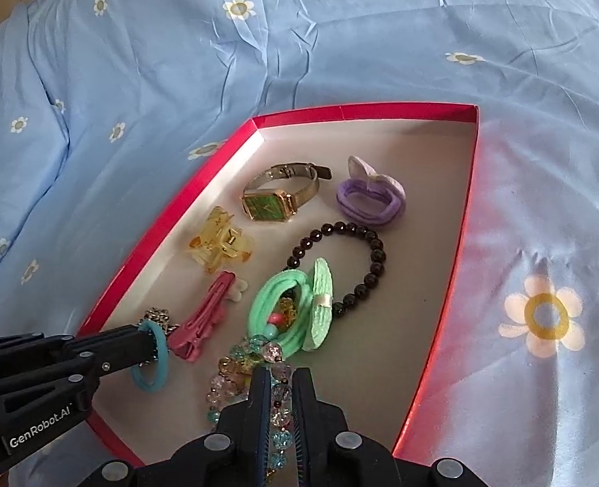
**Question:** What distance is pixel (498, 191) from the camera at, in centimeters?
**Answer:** Roughly 18.0 centimeters

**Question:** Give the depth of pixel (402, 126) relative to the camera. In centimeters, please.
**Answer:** Roughly 24.6 centimeters

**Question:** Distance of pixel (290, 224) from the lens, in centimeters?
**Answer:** Roughly 22.1 centimeters

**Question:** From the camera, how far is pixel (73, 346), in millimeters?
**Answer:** Roughly 144 millimeters

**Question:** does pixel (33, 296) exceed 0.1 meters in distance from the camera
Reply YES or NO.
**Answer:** YES

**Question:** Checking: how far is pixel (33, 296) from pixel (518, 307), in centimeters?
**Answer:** Roughly 48.2 centimeters

